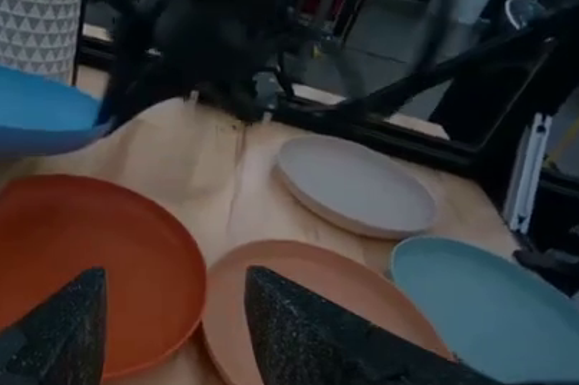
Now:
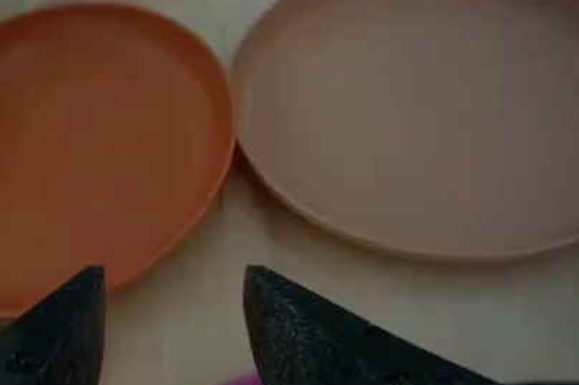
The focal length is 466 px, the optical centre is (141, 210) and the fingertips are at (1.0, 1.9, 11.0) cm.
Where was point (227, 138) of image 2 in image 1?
[196, 314]
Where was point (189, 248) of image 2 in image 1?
[145, 378]
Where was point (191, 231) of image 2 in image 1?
[155, 364]
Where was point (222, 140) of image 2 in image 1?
[193, 314]
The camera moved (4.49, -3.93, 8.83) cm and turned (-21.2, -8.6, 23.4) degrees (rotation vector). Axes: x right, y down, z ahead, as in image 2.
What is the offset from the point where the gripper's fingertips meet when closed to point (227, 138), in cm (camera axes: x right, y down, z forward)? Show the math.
In image 1: (196, 314)
Lens distortion: small
With the camera's turn undone = (196, 314) rotated by (21.2, 8.6, -23.4) degrees = (270, 98)
Parallax in x = 270 - 227 = 43 px
Pixels from centre = 270 - 141 = 129 px
Depth = (focal length * move right - pixels from centre * move ahead) / parallax = (466 * 4.49 - 129 * 8.83) / 43 = (2092.34 - 1139.07) / 43 = 953.27 / 43 = 22.2 cm
Right of the camera = (x - centre x) * depth / focal length = (227 - 141) * 22.2 / 466 = 4.1 cm
Down from the camera = (y - centre y) * depth / focal length = (138 - 210) * 22.2 / 466 = -3.4 cm
From the fingertips = (right, down, depth) - fingertips = (4.1, -3.4, 22.2) - (1.0, 1.9, 11.0) = (3.1, -5.3, 11.2) cm
Between the fingers? no
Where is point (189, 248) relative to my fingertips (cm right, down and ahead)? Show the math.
In image 1: (145, 378)
Lens distortion: small
With the camera's turn undone = (145, 378) rotated by (21.2, 8.6, -23.4) degrees = (242, 176)
Parallax in y = 176 - 248 = -72 px
Pixels from centre = 176 - 210 = -34 px
Depth = (focal length * move down - pixels from centre * move ahead) / parallax = (466 * (-3.93) - (-34) * 8.83) / (-72) = (-1831.38 - (-300.22)) / (-72) = -1531.16 / (-72) = 21.3 cm
Right of the camera = (x - centre x) * depth / focal length = (189 - 141) * 21.3 / 466 = 2.2 cm
Down from the camera = (y - centre y) * depth / focal length = (248 - 210) * 21.3 / 466 = 1.7 cm
From the fingertips = (right, down, depth) - fingertips = (2.2, 1.7, 21.3) - (1.0, 1.9, 11.0) = (1.2, -0.2, 10.3) cm
Between the fingers? no
